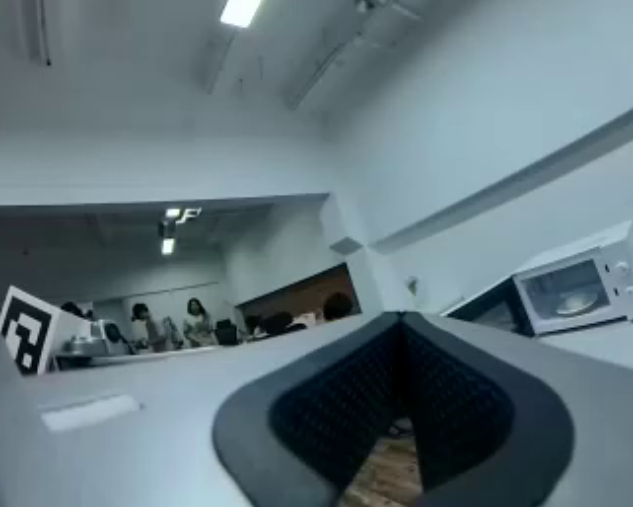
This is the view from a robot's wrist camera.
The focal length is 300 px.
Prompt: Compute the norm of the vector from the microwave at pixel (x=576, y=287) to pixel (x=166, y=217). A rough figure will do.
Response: 513 centimetres

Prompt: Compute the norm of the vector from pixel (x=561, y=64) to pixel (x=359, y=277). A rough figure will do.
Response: 265 centimetres

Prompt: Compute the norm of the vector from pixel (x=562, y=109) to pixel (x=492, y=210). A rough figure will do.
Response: 91 centimetres

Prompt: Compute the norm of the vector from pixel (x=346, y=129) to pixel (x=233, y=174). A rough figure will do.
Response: 126 centimetres

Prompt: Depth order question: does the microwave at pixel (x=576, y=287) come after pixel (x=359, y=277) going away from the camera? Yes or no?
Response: no

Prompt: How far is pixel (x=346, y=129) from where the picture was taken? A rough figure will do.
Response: 302 centimetres

